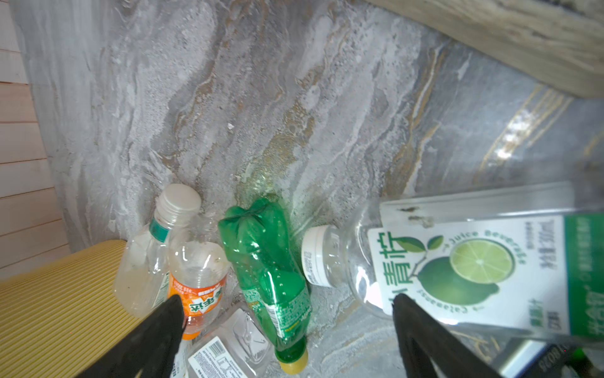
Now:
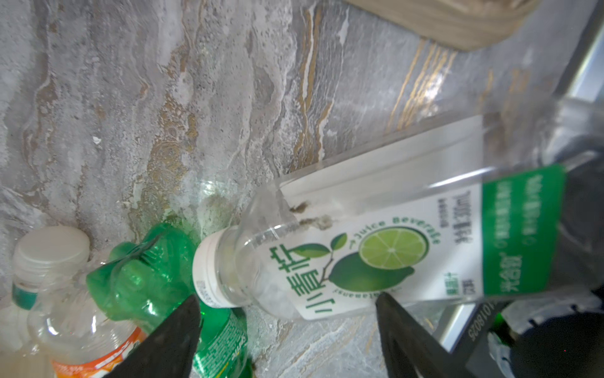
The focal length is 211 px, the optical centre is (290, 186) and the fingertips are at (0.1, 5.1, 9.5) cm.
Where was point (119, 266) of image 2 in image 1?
[242, 220]
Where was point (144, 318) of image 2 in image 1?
[251, 262]
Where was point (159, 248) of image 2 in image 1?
[268, 214]
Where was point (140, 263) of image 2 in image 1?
[257, 222]
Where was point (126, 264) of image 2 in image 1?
[248, 219]
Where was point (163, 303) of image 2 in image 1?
[266, 256]
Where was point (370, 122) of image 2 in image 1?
[472, 145]
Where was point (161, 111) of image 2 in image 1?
[288, 112]
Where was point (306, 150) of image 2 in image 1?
[404, 160]
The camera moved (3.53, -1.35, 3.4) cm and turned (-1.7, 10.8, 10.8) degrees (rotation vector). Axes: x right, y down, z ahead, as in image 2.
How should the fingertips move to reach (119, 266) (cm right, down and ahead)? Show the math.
Same point in image 1: (242, 220)
Lens distortion: small
With the camera's turn undone = (242, 220) rotated by (1.7, -10.8, -10.8) degrees = (206, 228)
Shift in x = 206 - 119 = 87 px
Pixels from centre = 206 - 290 = -84 px
Depth = (focal length * move right - pixels from centre * move ahead) / shift = (211 * 3.53 - (-84) * 3.4) / 87 = (744.83 - (-285.6)) / 87 = 1030.43 / 87 = 11.8 cm
Right of the camera ≈ -9.5 cm
Down from the camera ≈ 4.2 cm
Offset = (right, down, depth) - fingertips = (-9.5, 4.2, 11.8) - (0.1, 5.1, 9.5) = (-9.6, -0.9, 2.3) cm
Between the fingers? no
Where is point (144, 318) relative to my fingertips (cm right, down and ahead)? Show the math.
Same point in image 1: (251, 262)
Lens distortion: small
With the camera's turn undone = (251, 262) rotated by (1.7, -10.8, -10.8) degrees = (224, 268)
Shift in x = 224 - 144 = 80 px
Pixels from centre = 224 - 290 = -66 px
Depth = (focal length * move right - pixels from centre * move ahead) / shift = (211 * 3.53 - (-66) * 3.4) / 80 = (744.83 - (-224.4)) / 80 = 969.23 / 80 = 12.1 cm
Right of the camera ≈ -8.3 cm
Down from the camera ≈ 7.1 cm
Offset = (right, down, depth) - fingertips = (-8.3, 7.1, 12.1) - (0.1, 5.1, 9.5) = (-8.4, 2.0, 2.6) cm
Between the fingers? no
